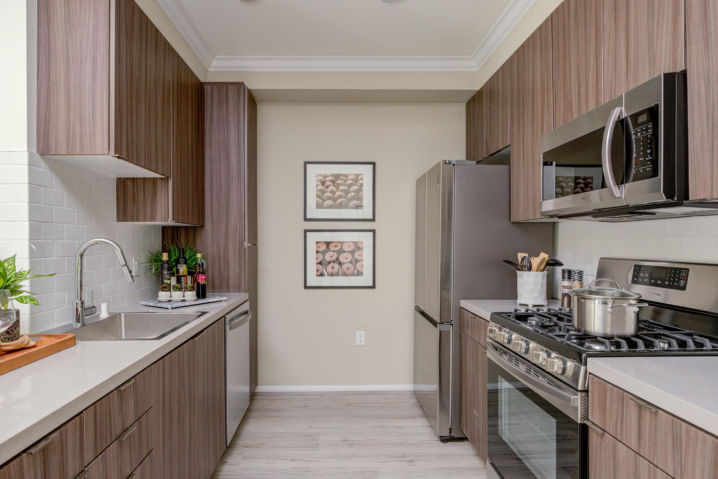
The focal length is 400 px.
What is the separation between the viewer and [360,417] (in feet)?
9.32

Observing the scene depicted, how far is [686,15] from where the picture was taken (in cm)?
125

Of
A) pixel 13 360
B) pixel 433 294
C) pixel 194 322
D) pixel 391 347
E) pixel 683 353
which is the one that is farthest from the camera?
pixel 391 347

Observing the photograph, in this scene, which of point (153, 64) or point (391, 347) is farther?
point (391, 347)

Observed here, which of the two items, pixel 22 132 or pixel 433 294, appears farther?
pixel 433 294

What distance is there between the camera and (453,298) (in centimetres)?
246

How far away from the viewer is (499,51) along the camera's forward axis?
110 inches

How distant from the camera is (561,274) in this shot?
8.14ft

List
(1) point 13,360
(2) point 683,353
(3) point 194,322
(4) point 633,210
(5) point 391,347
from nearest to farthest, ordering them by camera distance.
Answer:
(1) point 13,360 < (2) point 683,353 < (4) point 633,210 < (3) point 194,322 < (5) point 391,347

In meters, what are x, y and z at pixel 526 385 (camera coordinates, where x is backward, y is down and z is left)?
(-1.57, 0.56, -0.64)

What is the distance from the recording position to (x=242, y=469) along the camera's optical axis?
2.17 m

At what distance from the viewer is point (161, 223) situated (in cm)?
220

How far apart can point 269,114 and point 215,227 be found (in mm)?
1144

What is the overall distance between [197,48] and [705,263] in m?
3.06

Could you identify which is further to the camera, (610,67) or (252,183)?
(252,183)

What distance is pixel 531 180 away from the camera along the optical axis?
7.08 ft

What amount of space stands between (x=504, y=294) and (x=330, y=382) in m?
1.67

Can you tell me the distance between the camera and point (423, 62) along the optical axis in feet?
10.2

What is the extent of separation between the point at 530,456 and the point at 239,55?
308cm

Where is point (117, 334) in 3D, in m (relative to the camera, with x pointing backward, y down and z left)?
(-1.92, 0.47, 1.20)

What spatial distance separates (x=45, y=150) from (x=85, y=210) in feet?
1.23

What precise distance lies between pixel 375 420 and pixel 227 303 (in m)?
1.35

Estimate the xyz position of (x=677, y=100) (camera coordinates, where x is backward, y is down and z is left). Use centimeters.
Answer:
(-127, -42, -95)
